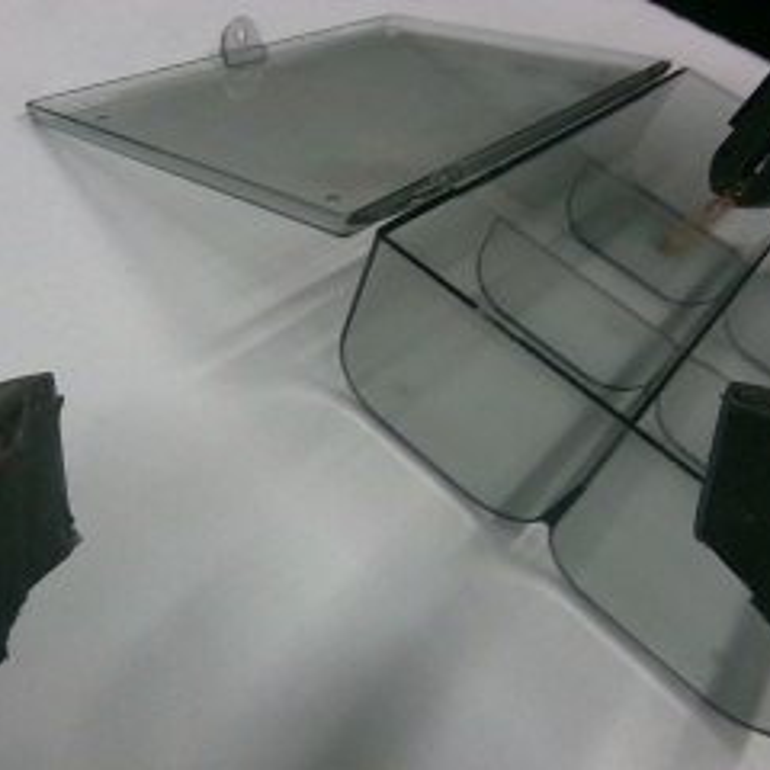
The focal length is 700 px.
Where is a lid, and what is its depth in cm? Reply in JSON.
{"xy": [335, 123], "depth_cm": 25.0}
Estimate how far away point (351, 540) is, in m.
0.144
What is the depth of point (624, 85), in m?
0.221
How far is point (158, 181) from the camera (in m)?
0.204
